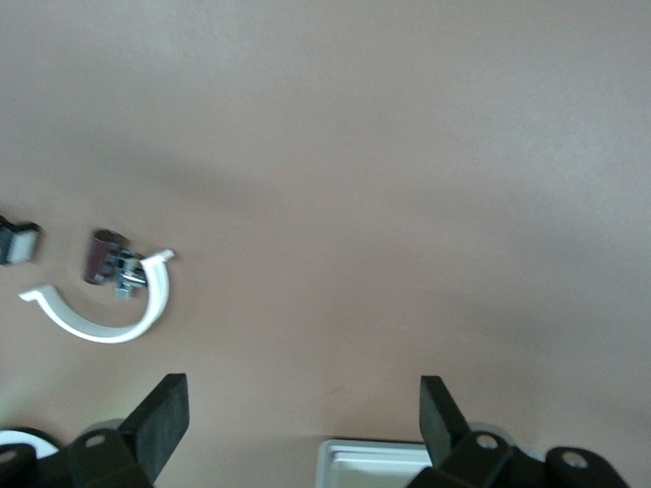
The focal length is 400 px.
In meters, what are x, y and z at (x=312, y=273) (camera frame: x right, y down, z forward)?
(-0.018, 0.030, 0.459)

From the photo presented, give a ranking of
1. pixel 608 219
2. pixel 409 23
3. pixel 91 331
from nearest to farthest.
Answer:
pixel 409 23 → pixel 608 219 → pixel 91 331

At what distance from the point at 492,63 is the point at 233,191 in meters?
0.292

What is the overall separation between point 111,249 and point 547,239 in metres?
0.487

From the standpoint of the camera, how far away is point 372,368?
0.496 metres

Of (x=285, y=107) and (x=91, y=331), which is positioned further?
(x=91, y=331)

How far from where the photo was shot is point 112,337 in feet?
1.600

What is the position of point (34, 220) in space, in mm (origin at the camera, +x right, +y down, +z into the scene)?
(-350, -34, 464)

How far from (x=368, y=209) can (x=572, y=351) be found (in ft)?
0.984

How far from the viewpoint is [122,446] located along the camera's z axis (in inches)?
4.01

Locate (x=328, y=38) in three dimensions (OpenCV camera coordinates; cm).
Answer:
(-0.1, -20.2, 37.7)

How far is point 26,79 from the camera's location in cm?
41.2

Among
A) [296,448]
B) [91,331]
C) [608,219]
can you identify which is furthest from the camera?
[296,448]

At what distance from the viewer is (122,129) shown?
42.1cm

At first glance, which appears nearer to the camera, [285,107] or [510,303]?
[285,107]

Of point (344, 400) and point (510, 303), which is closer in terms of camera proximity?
point (510, 303)

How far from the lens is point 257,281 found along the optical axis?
468 mm

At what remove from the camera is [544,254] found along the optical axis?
0.431m

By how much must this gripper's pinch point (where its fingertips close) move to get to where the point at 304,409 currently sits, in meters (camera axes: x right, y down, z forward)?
(-0.022, 0.153, 0.361)

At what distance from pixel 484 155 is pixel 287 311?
0.282 metres

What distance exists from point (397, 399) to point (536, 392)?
174mm

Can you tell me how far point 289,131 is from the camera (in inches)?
16.09

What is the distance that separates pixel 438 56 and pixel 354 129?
0.343 feet

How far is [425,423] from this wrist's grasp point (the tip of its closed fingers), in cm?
5.1

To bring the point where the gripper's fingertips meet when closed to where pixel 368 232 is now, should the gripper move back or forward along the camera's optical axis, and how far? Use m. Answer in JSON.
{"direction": "forward", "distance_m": 0.274}

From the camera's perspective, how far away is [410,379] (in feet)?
1.634

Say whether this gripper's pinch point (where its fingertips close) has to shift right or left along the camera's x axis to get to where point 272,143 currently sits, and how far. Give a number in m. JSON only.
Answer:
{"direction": "left", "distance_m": 0.049}
